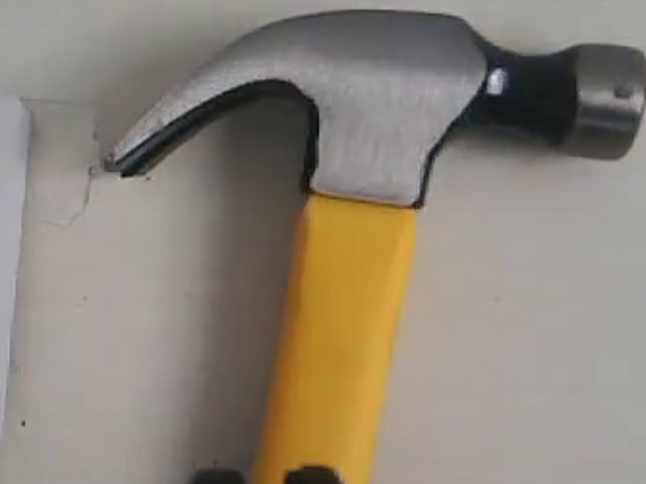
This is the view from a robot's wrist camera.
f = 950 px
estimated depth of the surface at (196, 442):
225 millimeters
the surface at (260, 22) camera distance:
228 millimeters
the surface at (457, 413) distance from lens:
222 millimeters
